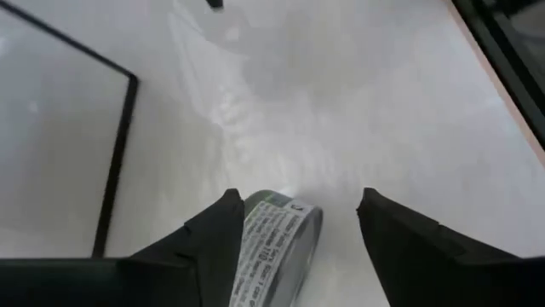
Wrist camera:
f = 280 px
What planar nudge makes the fingers point straight at the ribbed tin located at (274,247), in cm? Tell me briefly.
Just 1.0 centimeters left and 3.3 centimeters down.
